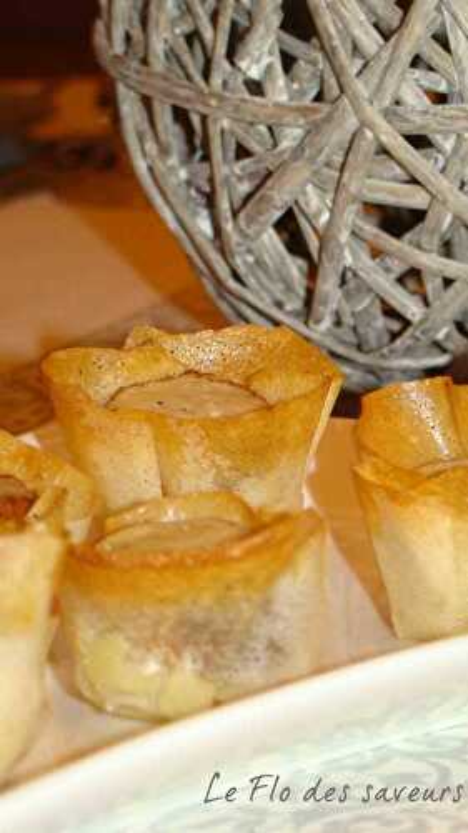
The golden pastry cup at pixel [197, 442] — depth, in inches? That's 17.2 inches.
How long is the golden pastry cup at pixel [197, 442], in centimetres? I'd say 5.0 centimetres.
